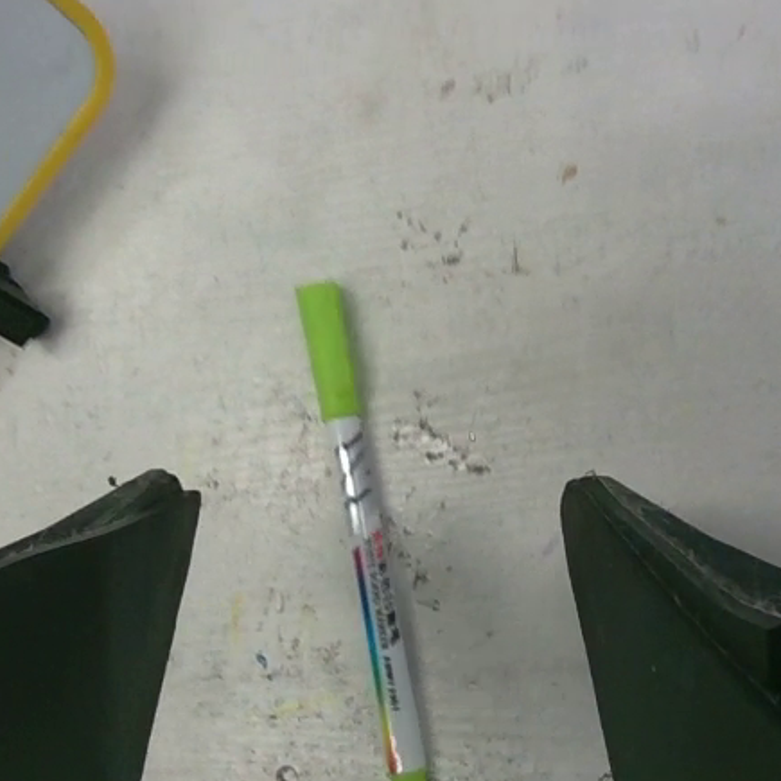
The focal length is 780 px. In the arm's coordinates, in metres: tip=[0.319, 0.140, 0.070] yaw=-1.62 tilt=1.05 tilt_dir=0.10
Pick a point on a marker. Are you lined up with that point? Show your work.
Marker: pixel (320, 300)
Spot straight below the gripper: (439, 494)
Offset right in the picture ≈ -0.033 m
Offset up in the picture ≈ 0.054 m
Picture right, in the arm's axes = (cos(yaw), sin(yaw)) = (cos(-1.62), sin(-1.62)) = (-0.049, -0.999)
Picture up, in the arm's axes = (-sin(yaw), cos(yaw)) = (0.999, -0.049)
Move = offset right * picture right + offset up * picture up = -0.033 * (-0.049, -0.999) + 0.054 * (0.999, -0.049) = (0.056, 0.030) m
New position = tip + move = (0.319, 0.140) + (0.056, 0.030) = (0.375, 0.170) m
Distance to move = sqrt(0.056^2 + 0.030^2) = 0.064 m
Lined up (within 0.02 m)? 0.064 >= 0.02, so no
